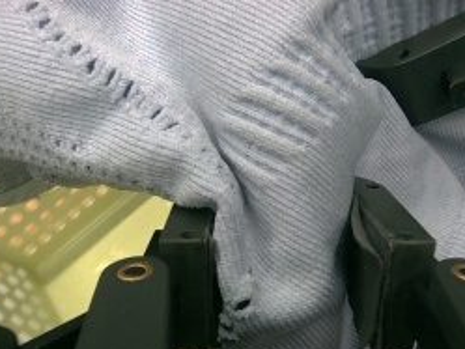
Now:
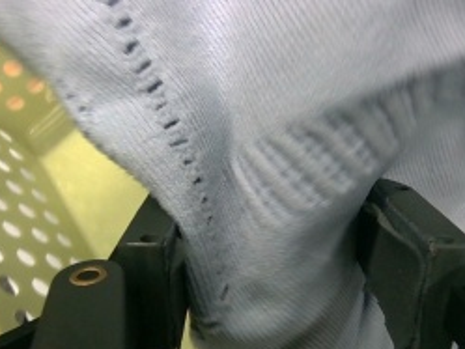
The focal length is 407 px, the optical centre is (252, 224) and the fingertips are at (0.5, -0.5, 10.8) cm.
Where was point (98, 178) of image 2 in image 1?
[85, 298]
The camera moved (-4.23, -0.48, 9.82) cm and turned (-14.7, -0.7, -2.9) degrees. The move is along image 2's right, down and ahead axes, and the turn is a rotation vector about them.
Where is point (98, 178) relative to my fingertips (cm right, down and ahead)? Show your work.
Same point in image 1: (85, 298)
Lens distortion: small
With the camera's turn undone = (85, 298) rotated by (14.7, 0.7, 2.9) degrees = (92, 184)
Shift in x = 92 - 98 = -6 px, too small to triangulate
Depth by eye ≈ 22.9 cm
Right of the camera = (x - centre x) × depth / focal length = (98 - 252) × 22.9 / 407 = -8.7 cm
Down from the camera = (y - centre y) × depth / focal length = (178 - 224) × 22.9 / 407 = -2.6 cm
Offset = (right, down, depth) - fingertips = (-8.7, -2.6, 22.9) - (0.5, -0.5, 10.8) = (-9.2, -2.1, 12.1) cm
Between the fingers? no
